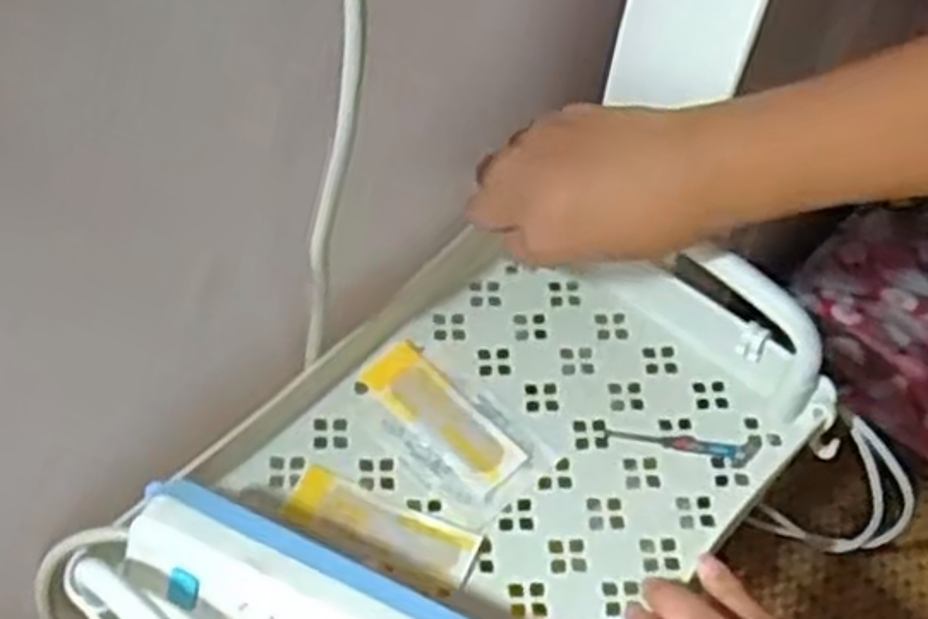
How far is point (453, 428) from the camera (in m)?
0.554
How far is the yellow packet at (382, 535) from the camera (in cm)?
52.2
